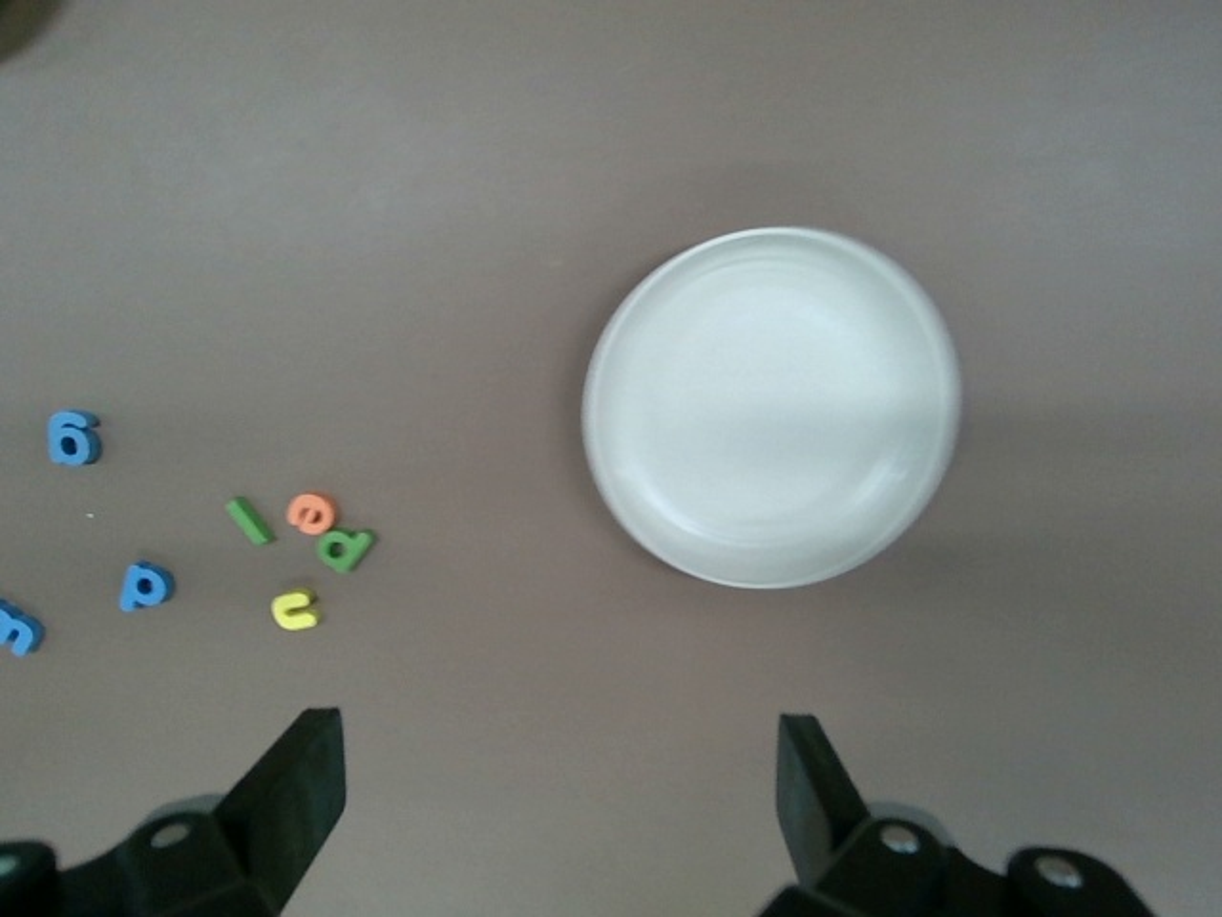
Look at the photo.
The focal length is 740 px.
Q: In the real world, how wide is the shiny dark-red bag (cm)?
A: shiny dark-red bag not visible
